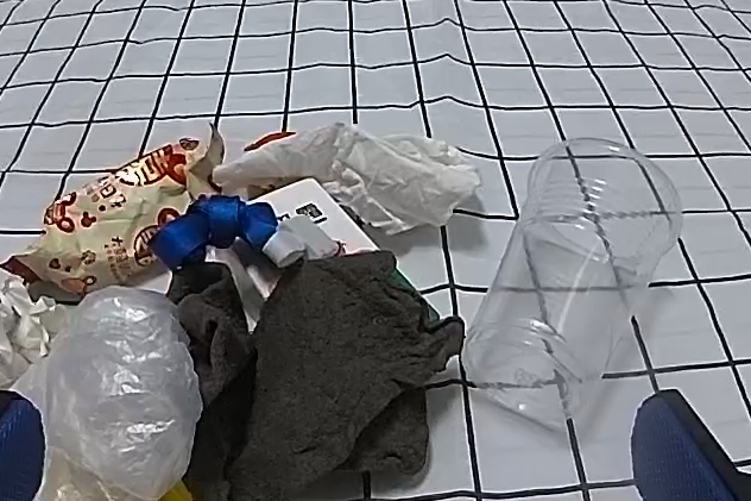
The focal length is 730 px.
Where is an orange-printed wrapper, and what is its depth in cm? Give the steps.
Position in the image: (99, 231)
Edges: (99, 178), (148, 273)
Size in pixels = √((148 − 99)² + (273 − 178)²) = 107 px
Actual size ≈ 4.7 cm
Depth = focal length × actual size ÷ size in pixels = 730 × 4.7 ÷ 107 = 32.1 cm
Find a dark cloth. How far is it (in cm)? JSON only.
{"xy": [304, 398], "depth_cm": 23.1}
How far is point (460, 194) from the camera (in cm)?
30.4
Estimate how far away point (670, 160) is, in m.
0.374
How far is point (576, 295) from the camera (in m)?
0.305
